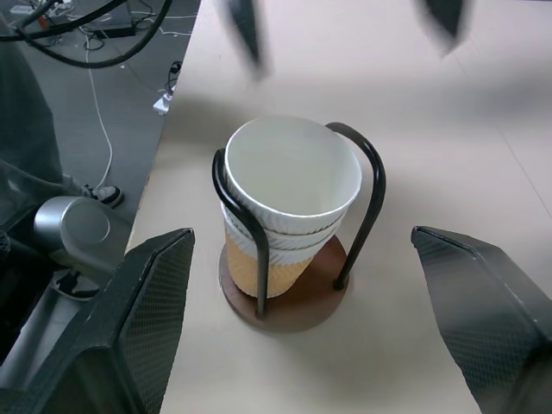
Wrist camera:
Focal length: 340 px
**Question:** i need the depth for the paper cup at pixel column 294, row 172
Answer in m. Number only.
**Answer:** 0.198

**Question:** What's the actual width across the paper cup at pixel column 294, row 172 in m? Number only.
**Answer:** 0.067

